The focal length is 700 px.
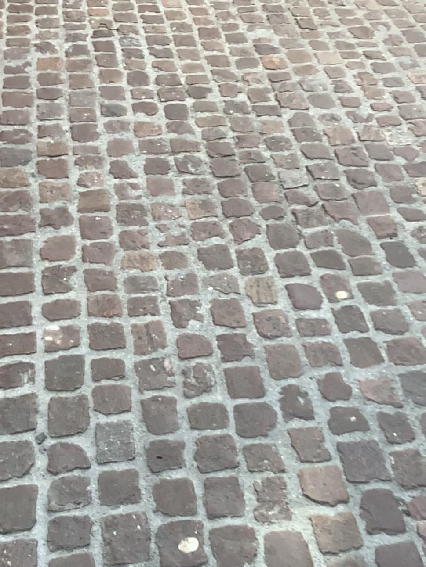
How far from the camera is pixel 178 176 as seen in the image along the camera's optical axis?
222 cm

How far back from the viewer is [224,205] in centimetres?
214

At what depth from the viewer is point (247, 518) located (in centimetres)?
143

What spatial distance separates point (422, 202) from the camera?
7.27ft

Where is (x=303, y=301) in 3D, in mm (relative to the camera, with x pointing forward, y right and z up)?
(1883, 242, -48)

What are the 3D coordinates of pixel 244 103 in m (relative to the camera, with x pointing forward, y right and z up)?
(2.56, 0.11, 0.64)

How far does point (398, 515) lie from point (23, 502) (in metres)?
0.78

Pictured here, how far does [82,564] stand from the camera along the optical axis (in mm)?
1341

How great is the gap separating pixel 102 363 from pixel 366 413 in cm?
64

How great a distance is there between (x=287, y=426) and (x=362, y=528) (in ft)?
0.92

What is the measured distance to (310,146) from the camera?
240 centimetres

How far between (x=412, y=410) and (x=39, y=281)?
997 mm

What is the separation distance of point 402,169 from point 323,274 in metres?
0.60

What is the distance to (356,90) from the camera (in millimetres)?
2684

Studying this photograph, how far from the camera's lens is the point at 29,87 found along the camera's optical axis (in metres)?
2.51

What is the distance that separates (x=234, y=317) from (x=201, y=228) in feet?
1.15

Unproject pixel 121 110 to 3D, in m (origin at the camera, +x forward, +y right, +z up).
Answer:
(2.46, -0.31, 0.59)

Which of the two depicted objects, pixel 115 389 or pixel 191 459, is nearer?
pixel 191 459

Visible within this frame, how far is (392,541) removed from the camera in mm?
1413
